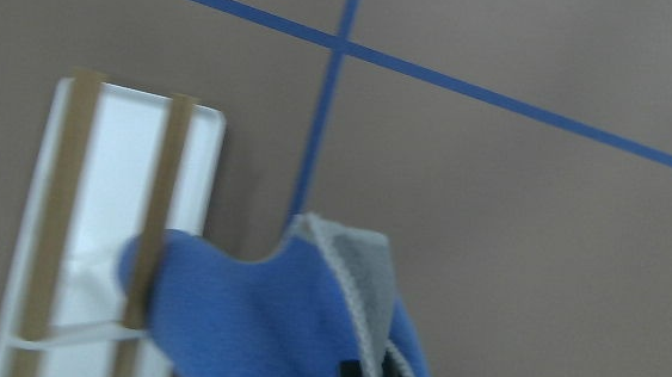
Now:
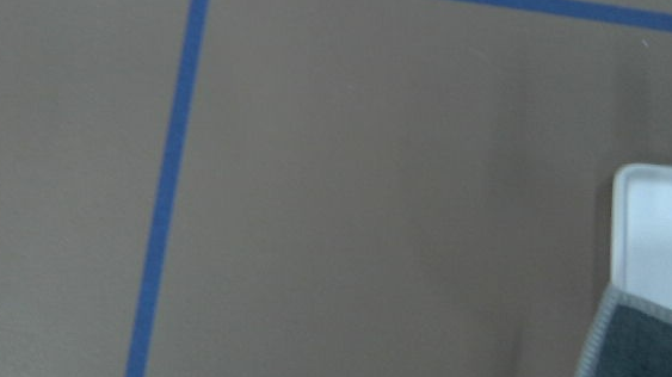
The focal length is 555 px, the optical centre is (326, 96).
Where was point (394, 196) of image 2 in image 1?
out of view
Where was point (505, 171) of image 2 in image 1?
out of view
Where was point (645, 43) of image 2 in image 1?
out of view
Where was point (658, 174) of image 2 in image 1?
[108, 91]
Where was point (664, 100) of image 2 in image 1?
[129, 36]
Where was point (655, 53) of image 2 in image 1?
out of view
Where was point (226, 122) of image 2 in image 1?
out of view
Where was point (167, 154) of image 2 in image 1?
out of view
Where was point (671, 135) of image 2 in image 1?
[128, 63]
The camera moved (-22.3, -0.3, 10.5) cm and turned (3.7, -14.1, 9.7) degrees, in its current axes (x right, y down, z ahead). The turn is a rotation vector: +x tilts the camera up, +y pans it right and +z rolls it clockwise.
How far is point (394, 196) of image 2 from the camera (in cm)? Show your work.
Match in image 1: out of view, so can't triangulate
Depth: about 29.5 cm
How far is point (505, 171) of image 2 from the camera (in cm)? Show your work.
Match in image 1: out of view, so can't triangulate
Depth: about 29.5 cm
